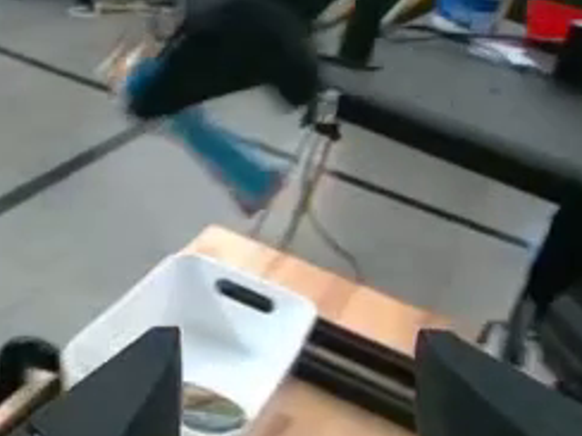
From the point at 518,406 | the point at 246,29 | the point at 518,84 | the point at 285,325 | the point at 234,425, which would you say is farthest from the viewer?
the point at 518,84

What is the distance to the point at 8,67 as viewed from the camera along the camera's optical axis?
10.827ft

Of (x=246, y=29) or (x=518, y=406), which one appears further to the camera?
(x=246, y=29)

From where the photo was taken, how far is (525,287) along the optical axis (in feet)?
3.231

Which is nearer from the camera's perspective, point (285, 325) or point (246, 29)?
point (246, 29)

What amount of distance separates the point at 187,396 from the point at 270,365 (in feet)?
0.253

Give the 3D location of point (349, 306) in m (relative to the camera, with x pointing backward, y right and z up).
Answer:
(-0.806, 0.058, -0.091)

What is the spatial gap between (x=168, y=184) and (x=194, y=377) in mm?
2094

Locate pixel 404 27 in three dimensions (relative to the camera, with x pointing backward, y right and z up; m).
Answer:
(-1.216, 0.172, 0.295)

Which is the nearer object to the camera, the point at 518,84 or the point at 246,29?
the point at 246,29

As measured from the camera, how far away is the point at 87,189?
8.441ft

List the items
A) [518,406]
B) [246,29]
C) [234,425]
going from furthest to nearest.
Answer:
1. [234,425]
2. [246,29]
3. [518,406]

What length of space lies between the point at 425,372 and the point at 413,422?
591 millimetres

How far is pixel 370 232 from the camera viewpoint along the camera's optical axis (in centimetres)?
268.7

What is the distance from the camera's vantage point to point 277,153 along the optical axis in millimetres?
3137

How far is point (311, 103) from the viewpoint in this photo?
0.329 meters

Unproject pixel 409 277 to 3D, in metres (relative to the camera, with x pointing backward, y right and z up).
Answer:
(-2.485, 0.367, -0.189)

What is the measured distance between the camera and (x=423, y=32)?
122.4cm

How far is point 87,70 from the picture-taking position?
344.7cm

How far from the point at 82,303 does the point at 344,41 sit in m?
1.296

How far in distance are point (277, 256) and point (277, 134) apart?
2.432 metres

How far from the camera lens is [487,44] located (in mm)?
1210
